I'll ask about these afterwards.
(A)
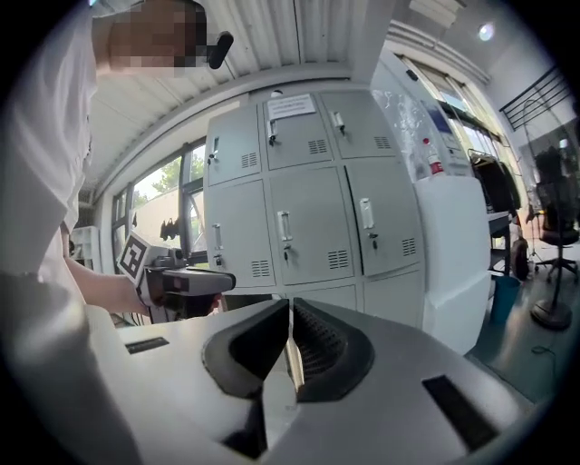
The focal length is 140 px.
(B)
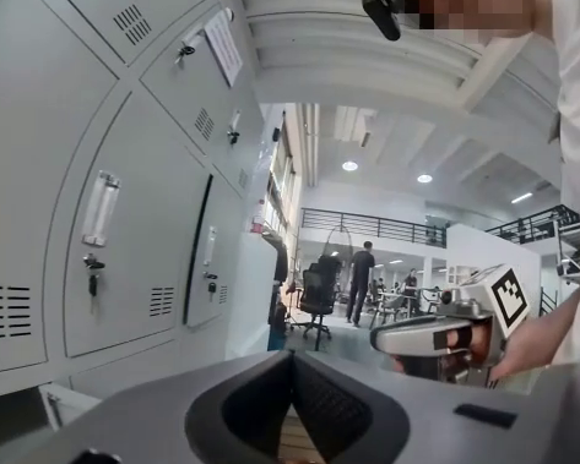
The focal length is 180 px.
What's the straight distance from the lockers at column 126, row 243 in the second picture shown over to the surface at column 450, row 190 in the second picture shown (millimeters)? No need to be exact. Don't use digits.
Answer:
Seven thousand one hundred twenty-three millimetres.
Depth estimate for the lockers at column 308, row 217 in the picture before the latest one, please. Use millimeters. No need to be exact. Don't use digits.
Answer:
Four hundred ninety millimetres.
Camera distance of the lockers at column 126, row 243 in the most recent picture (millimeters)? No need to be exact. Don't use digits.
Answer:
Two hundred fifty-three millimetres.
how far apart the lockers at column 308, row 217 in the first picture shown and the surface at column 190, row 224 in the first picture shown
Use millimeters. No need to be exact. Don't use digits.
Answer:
One thousand five hundred eighty-nine millimetres.
